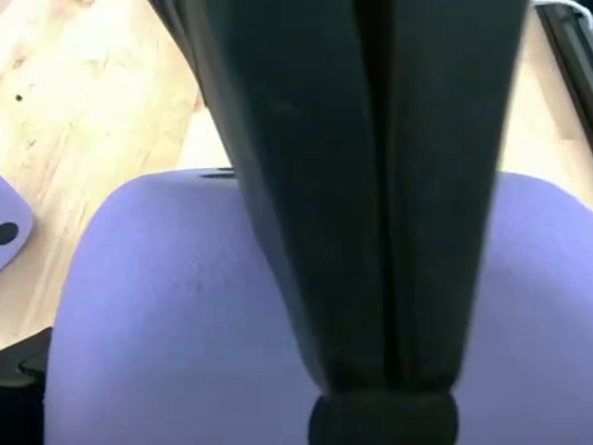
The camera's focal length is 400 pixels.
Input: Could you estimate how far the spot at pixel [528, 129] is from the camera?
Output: Around 36.3 cm.
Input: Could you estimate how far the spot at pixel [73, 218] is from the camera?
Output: Around 30.3 cm.
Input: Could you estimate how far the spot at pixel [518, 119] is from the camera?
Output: Around 37.0 cm.
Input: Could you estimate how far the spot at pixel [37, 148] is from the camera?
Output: Around 34.7 cm.
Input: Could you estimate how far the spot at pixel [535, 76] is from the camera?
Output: Around 40.6 cm.
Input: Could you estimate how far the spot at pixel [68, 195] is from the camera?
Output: Around 31.5 cm.
